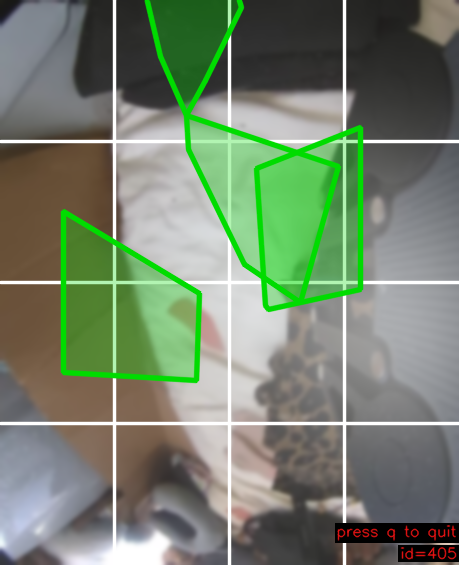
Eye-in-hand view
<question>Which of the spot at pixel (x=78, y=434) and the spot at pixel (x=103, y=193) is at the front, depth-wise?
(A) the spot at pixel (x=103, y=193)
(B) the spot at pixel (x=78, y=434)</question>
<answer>(A) the spot at pixel (x=103, y=193)</answer>
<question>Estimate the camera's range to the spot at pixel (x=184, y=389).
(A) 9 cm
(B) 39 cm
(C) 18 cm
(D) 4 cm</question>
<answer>(B) 39 cm</answer>
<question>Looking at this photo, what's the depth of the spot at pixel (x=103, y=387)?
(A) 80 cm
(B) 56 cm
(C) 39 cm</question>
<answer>(C) 39 cm</answer>
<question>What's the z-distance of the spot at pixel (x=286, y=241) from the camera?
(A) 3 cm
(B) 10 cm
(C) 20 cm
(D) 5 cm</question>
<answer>(C) 20 cm</answer>
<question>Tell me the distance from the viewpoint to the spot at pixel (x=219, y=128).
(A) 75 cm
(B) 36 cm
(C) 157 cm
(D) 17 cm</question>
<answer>(D) 17 cm</answer>
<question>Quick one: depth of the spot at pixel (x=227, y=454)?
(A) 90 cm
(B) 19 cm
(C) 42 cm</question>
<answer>(C) 42 cm</answer>
